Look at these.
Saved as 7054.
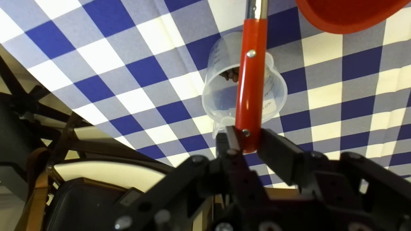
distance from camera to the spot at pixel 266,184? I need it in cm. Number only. 52.6
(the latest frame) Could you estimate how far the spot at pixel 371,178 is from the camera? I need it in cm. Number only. 10.6
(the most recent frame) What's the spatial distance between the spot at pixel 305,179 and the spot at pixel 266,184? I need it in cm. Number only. 45.7
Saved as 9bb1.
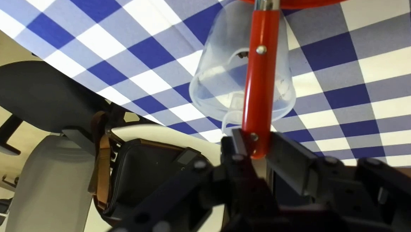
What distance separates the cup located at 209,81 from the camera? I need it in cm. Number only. 19.5
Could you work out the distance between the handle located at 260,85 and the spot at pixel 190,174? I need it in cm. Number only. 7.0
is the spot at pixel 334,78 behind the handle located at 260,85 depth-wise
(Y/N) Y
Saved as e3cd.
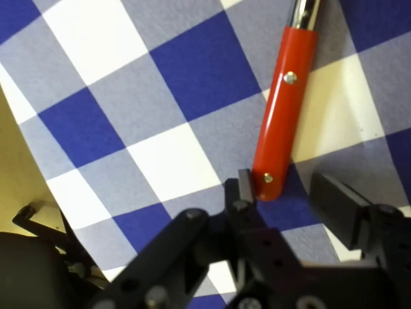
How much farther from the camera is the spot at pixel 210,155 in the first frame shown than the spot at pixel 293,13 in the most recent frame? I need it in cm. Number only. 32.4
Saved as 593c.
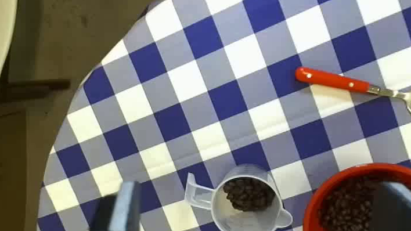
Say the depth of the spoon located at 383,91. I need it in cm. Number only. 53.7
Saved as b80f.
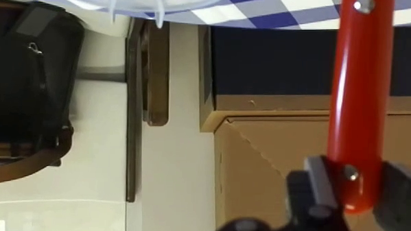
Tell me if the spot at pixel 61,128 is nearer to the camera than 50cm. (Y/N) N
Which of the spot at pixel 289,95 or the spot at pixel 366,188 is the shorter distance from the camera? spot at pixel 366,188
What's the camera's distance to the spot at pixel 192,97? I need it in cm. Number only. 134.4
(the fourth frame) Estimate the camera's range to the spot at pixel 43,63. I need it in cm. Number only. 148.5
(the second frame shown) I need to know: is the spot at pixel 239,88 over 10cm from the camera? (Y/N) Y
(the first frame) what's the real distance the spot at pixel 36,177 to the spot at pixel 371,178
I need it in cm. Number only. 98.1
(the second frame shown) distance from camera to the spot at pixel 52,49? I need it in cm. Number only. 33.7
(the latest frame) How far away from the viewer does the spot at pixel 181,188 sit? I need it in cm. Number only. 134.0
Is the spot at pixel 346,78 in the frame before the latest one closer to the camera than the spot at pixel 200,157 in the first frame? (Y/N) N
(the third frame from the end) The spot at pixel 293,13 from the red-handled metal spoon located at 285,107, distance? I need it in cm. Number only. 4.0
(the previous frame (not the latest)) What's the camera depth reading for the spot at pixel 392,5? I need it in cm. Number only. 53.1
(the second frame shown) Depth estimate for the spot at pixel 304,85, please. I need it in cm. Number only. 31.6
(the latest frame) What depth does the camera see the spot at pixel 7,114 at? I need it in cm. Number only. 112.5
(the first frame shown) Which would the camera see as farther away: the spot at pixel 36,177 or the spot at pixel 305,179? spot at pixel 36,177
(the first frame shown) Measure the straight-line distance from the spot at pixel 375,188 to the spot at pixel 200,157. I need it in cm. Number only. 7.8
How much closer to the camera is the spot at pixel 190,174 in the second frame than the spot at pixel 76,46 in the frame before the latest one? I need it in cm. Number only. 134.5
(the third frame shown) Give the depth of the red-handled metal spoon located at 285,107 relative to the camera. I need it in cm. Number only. 14.6
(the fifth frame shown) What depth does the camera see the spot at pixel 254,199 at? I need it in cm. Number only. 108.0
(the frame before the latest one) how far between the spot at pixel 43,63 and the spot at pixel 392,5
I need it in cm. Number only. 124.1
